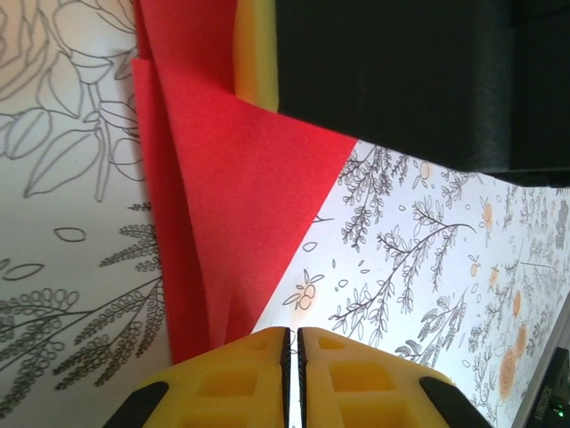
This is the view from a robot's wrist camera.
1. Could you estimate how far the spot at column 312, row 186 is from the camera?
0.116 m from the camera.
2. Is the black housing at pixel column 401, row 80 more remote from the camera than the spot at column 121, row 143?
no
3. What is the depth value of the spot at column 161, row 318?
Estimated at 0.084 m.
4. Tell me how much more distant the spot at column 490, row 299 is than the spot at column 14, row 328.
0.178 m.
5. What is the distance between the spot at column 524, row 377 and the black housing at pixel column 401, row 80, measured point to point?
About 0.365 m.
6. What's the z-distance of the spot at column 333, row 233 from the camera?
0.126 m from the camera.
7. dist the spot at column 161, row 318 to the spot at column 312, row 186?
approx 0.061 m
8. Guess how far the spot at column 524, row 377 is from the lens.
Roughly 0.311 m from the viewpoint.
